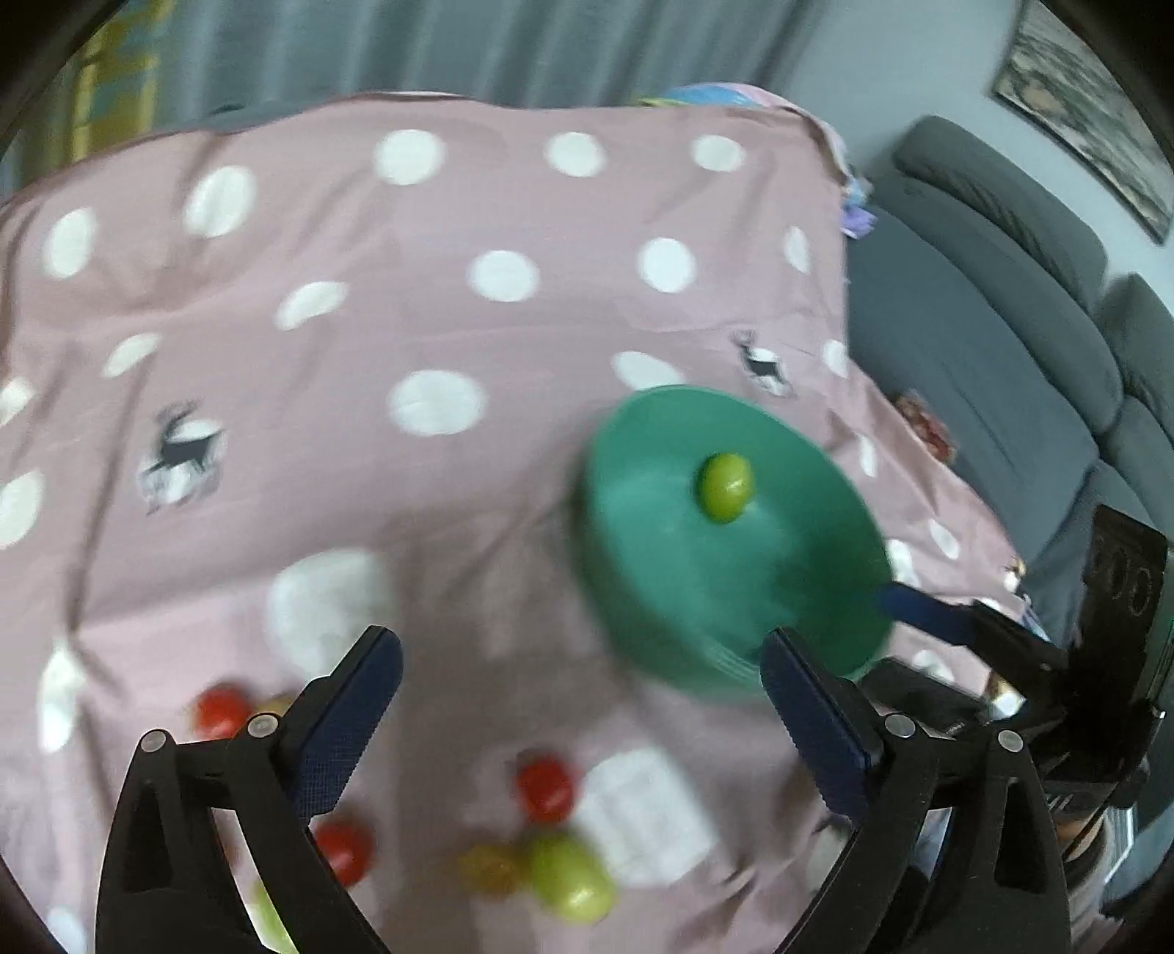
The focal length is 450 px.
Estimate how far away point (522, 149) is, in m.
0.399
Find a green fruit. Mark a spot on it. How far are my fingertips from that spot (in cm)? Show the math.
Where the fingertips would meet: at (582, 618), depth: about 13.1 cm
Green fruit: at (727, 478), depth: about 29.9 cm
Forward = object depth - fingertip depth = 29.9 - 13.1 = 16.8 cm
Right of the fingertips: about 9.9 cm
Down from the fingertips: about -5.0 cm
Total distance = sqrt(forward^2 + right^2 + down^2) = sqrt(16.8^2 + 9.9^2 + (-5.0)^2) = 20.1 cm
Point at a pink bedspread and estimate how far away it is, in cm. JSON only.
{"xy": [312, 369], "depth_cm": 29.5}
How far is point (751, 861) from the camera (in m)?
0.147
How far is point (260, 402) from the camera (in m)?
0.264
